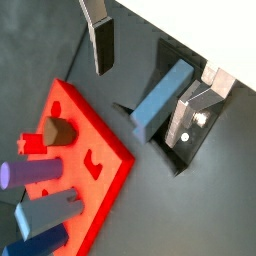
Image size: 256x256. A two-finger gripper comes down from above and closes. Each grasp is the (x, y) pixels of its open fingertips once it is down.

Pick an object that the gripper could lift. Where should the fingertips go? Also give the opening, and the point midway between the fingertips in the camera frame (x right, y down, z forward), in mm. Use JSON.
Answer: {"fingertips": [[54, 111], [73, 154]], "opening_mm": 89, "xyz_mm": [-120, 3, 304]}

